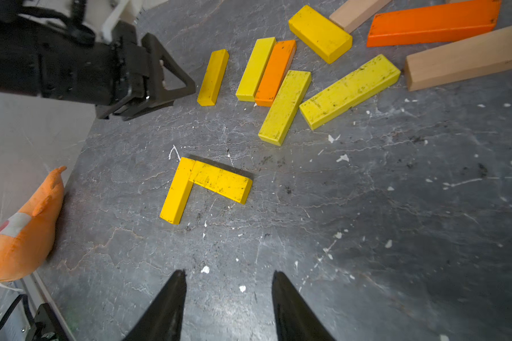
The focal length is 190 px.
[INFO] up/down move to align with the scuffed yellow block at (295,85) (tool frame): Up 0.070 metres
[INFO] sideways move to the scuffed yellow block at (295,85): Right 0.079 metres
[INFO] forward gap from the gripper tips along the gripper's pointing direction to the scuffed yellow block at (295,85): 0.197 metres
